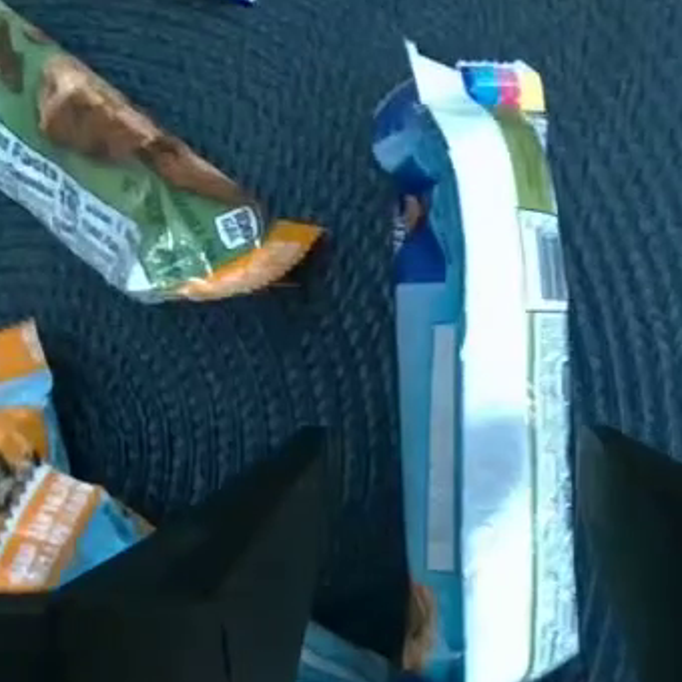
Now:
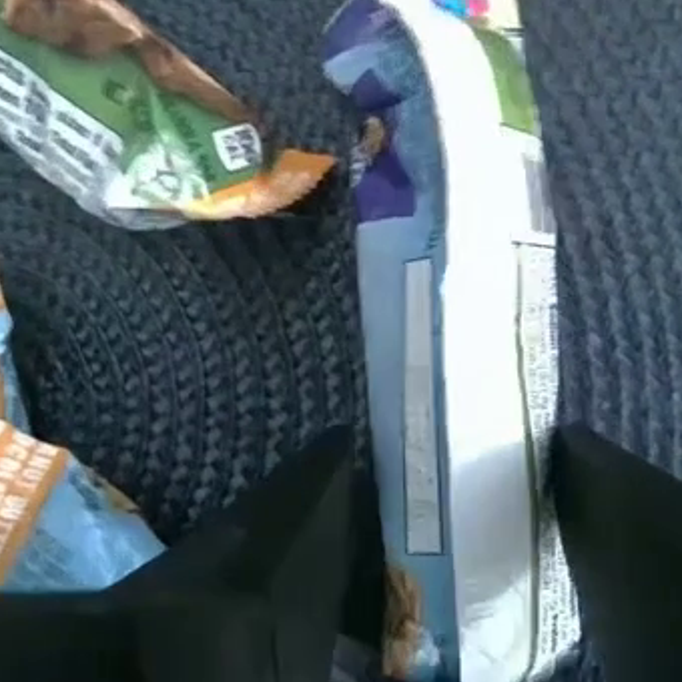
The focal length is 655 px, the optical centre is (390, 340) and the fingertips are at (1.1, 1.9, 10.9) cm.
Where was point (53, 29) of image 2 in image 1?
[81, 137]
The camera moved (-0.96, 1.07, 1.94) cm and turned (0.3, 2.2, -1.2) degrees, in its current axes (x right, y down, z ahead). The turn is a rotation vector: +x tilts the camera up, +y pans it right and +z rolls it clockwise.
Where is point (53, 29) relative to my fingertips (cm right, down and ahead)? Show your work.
Match in image 1: (81, 137)
Lens distortion: small
Without the rotation = (81, 137) rotated by (-0.3, -2.2, 1.2) degrees = (55, 130)
Disparity in y = 130 − 29 = 101 px
Pixels from centre = 130 − 340 = -210 px
Depth = (focal length × move down − pixels from centre × move ahead) / disparity = (655 × 1.07 − (-210) × 1.94) / 101 = (700.85 − (-407.4)) / 101 = 1108.25 / 101 = 11.0 cm
Right of the camera = (x − centre x) × depth / focal length = (53 − 390) × 11.0 / 655 = -5.7 cm
Down from the camera = (y − centre y) × depth / focal length = (29 − 340) × 11.0 / 655 = -5.2 cm
From the fingertips = (right, down, depth) − fingertips = (-5.7, -5.2, 11.0) − (1.1, 1.9, 10.9) = (-6.8, -7.1, 0.1) cm
If I closed now, would that point be between the fingertips? no
